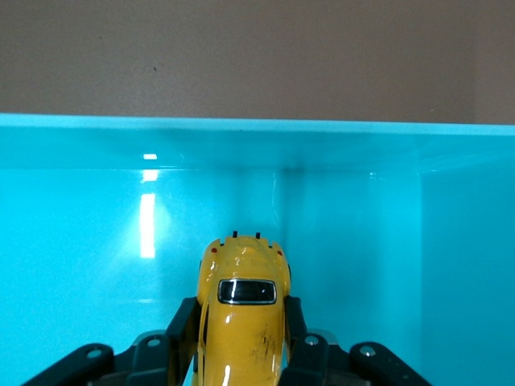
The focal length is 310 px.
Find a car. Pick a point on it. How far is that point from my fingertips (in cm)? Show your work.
Where the fingertips would meet: at (240, 314), depth ≈ 16.4 cm
Car: at (241, 313), depth ≈ 13.7 cm
Forward = object depth - fingertip depth = 13.7 - 16.4 = -2.7 cm
Right of the fingertips ≈ 0.2 cm
Down from the fingertips ≈ -1.1 cm
Straight-line distance = sqrt(forward^2 + right^2 + down^2) = sqrt((-2.7)^2 + 0.2^2 + (-1.1)^2) = 2.9 cm
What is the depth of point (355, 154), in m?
0.165
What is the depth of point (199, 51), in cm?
20.8
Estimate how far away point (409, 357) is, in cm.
23.0
